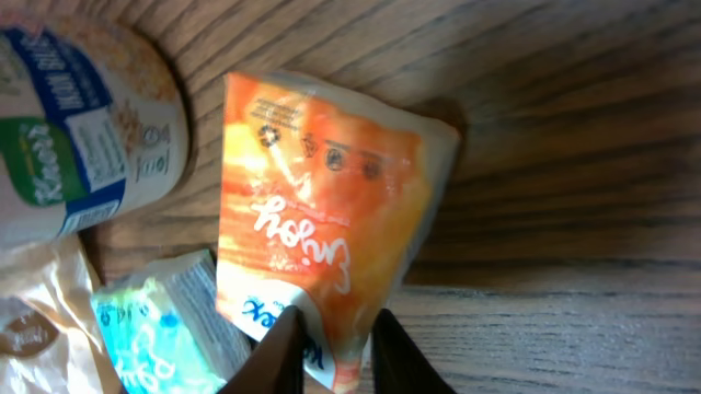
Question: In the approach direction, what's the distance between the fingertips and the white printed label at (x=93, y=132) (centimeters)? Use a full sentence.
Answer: The axial distance from the jaws to the white printed label at (x=93, y=132) is 1.8 centimeters.

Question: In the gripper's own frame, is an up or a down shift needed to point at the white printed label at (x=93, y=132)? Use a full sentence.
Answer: In gripper coordinates, the vertical direction toward the white printed label at (x=93, y=132) is up.

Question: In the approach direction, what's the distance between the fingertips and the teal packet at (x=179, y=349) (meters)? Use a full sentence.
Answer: The forward offset of the teal packet at (x=179, y=349) from the gripper's fingertips along the gripper's axis is 0.021 meters.

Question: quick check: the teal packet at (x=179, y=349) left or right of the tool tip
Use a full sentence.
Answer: To bring the tool in line with the teal packet at (x=179, y=349), nudge it left.

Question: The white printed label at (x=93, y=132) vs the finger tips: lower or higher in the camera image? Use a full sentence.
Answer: In the camera image, the white printed label at (x=93, y=132) appears higher than the finger tips.

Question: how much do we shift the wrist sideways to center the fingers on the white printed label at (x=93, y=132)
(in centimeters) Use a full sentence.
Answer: The lateral shift required before the jaws line up with the white printed label at (x=93, y=132) is 6.6 centimeters left.

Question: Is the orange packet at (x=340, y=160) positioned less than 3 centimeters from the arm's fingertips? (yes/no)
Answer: No

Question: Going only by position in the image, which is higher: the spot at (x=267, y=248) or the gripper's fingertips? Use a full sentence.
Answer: The spot at (x=267, y=248) is higher in the image.

